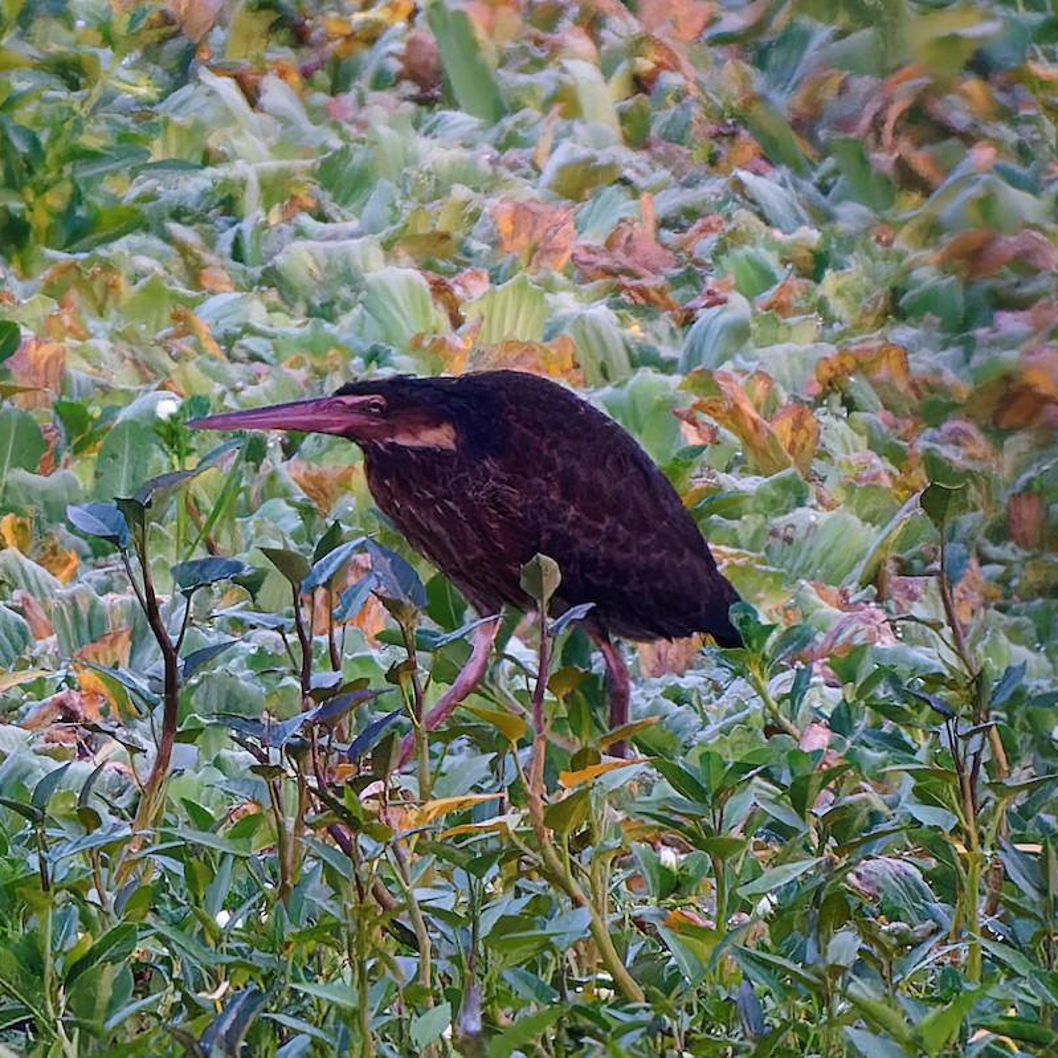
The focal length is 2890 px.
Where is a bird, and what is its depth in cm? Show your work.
Pixel: (522, 509)
Endpoints: (201, 419), (740, 642)
Apparent size = √((740 - 201)² + (642 - 419)²) = 583 px
True size ≈ 36.5 cm
Distance = focal length × true size / apparent size = 2890 × 36.5 / 583 = 180.9 cm
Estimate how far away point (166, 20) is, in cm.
198.8
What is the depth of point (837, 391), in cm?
201.6
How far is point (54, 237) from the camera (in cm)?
213.0
